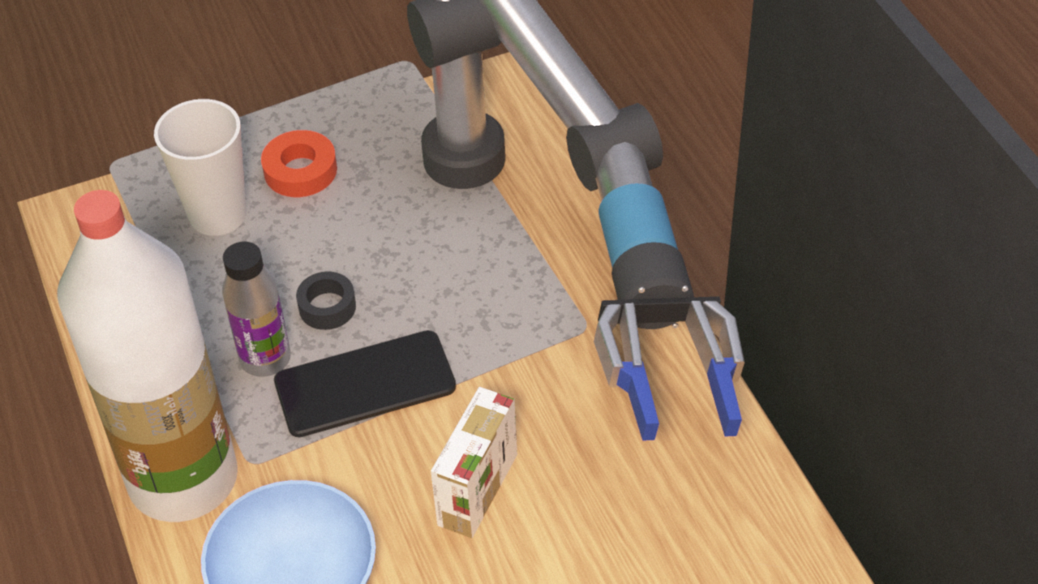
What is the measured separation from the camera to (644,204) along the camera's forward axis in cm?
135.8

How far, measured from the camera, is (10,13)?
2934 millimetres

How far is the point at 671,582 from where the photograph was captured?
1.285 meters

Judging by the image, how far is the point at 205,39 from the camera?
2876mm

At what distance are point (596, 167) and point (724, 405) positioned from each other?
0.260 metres

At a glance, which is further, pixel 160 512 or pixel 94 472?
pixel 94 472

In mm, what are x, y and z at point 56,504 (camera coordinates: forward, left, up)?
(2285, 615, -282)

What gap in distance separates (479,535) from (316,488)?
13.0 cm

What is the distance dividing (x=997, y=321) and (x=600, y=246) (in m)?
0.354

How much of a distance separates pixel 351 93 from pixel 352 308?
0.274 metres

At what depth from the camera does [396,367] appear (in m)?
1.412

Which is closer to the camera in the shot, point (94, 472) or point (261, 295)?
point (261, 295)

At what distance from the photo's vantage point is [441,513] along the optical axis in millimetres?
1306

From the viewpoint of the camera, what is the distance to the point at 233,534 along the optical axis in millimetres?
1295

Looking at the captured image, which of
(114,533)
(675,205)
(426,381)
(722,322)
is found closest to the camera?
(722,322)

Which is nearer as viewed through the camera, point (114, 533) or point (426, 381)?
point (426, 381)

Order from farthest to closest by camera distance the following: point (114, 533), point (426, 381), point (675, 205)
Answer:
point (675, 205)
point (114, 533)
point (426, 381)

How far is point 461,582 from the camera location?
4.232ft

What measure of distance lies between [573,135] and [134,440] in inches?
17.41

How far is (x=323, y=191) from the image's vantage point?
1555 millimetres

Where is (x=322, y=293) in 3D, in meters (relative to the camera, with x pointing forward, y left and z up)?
(1.475, 0.169, -0.001)

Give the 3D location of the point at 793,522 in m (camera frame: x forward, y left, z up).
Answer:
(1.315, -0.210, -0.177)
